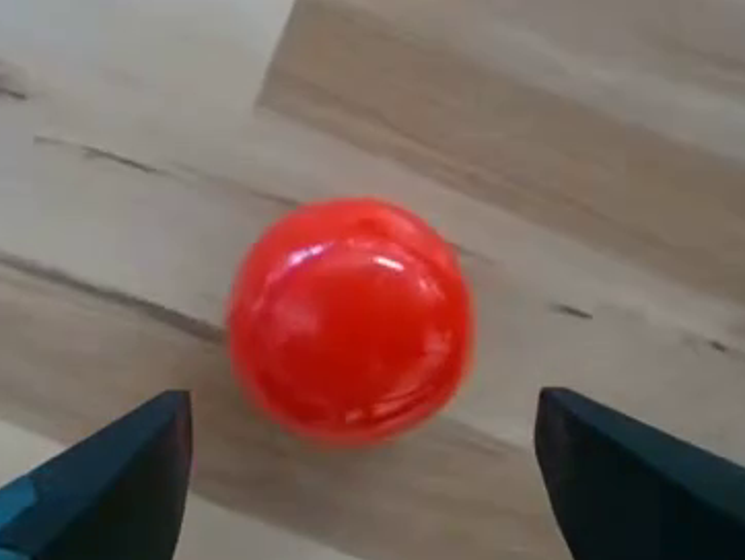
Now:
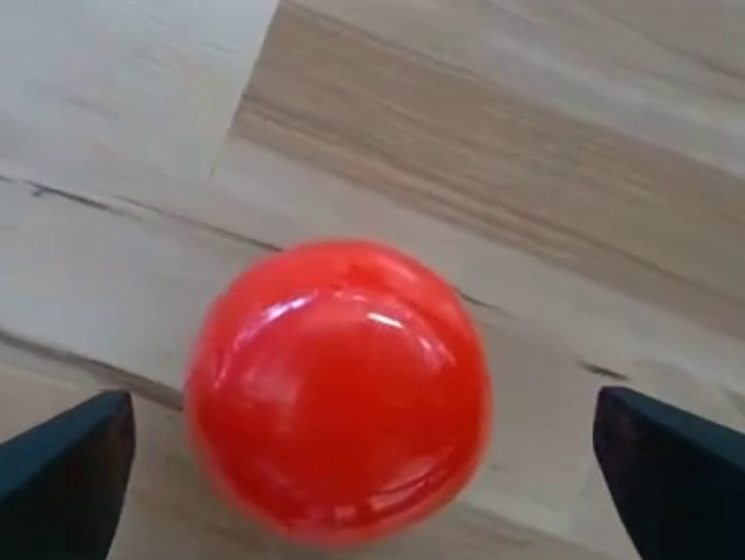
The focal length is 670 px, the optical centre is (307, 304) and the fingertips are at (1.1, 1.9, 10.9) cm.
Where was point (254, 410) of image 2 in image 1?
[281, 337]
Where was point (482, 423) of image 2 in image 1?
[466, 349]
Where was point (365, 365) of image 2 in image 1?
[371, 301]
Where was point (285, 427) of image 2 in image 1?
[306, 350]
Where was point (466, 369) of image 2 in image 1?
[454, 305]
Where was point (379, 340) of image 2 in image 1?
[384, 281]
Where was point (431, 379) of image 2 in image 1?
[425, 313]
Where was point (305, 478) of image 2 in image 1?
[324, 391]
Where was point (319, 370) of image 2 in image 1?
[334, 304]
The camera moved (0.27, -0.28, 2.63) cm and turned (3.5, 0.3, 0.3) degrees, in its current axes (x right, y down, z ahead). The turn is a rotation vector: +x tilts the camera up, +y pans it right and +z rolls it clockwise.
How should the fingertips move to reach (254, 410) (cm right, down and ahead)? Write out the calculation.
In image 1: (281, 337)
Lens distortion: small
With the camera's turn undone = (281, 337) rotated by (-3.5, -0.3, -0.3) degrees = (278, 378)
Shift in y = 378 − 410 = -32 px
Pixels from centre = 378 − 304 = 74 px
Depth = (focal length × move down − pixels from centre × move ahead) ÷ shift = (670 × (-0.28) − 74 × 2.63) ÷ (-32) = (-187.6 − 194.62) ÷ (-32) = -382.22 ÷ (-32) = 11.9 cm
Right of the camera = (x − centre x) × depth ÷ focal length = (254 − 307) × 11.9 ÷ 670 = -0.9 cm
Down from the camera = (y − centre y) × depth ÷ focal length = (410 − 304) × 11.9 ÷ 670 = 1.9 cm
Offset = (right, down, depth) − fingertips = (-0.9, 1.9, 11.9) − (1.1, 1.9, 10.9) = (-2.0, 0.0, 1.0) cm
Between the fingers? maybe
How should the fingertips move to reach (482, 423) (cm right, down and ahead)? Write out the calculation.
In image 1: (466, 349)
Lens distortion: small
With the camera's turn undone = (466, 349) rotated by (-3.5, -0.3, -0.3) degrees = (464, 389)
Shift in y = 389 − 423 = -34 px
Pixels from centre = 389 − 304 = 85 px
Depth = (focal length × move down − pixels from centre × move ahead) ÷ shift = (670 × (-0.28) − 85 × 2.63) ÷ (-34) = (-187.6 − 223.55) ÷ (-34) = -411.15 ÷ (-34) = 12.1 cm
Right of the camera = (x − centre x) × depth ÷ focal length = (482 − 307) × 12.1 ÷ 670 = 3.2 cm
Down from the camera = (y − centre y) × depth ÷ focal length = (423 − 304) × 12.1 ÷ 670 = 2.1 cm
Offset = (right, down, depth) − fingertips = (3.2, 2.1, 12.1) − (1.1, 1.9, 10.9) = (2.1, 0.2, 1.2) cm
Between the fingers? maybe
